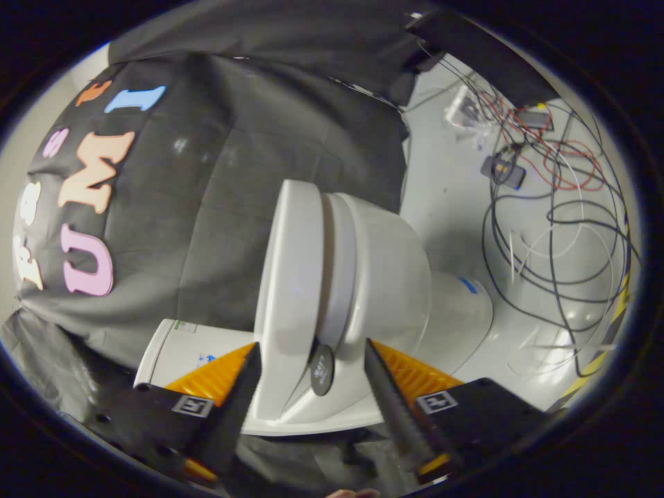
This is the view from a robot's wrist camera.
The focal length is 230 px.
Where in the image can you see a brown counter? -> There isn't a brown counter in this view.
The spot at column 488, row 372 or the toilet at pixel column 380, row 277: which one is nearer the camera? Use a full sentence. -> In this photo, of the spot at column 488, row 372 and the toilet at pixel column 380, row 277, the one closer to the camera is the toilet at pixel column 380, row 277.
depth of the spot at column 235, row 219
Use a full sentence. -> In camera coordinates, the spot at column 235, row 219 has a depth of 69.1 centimeters.
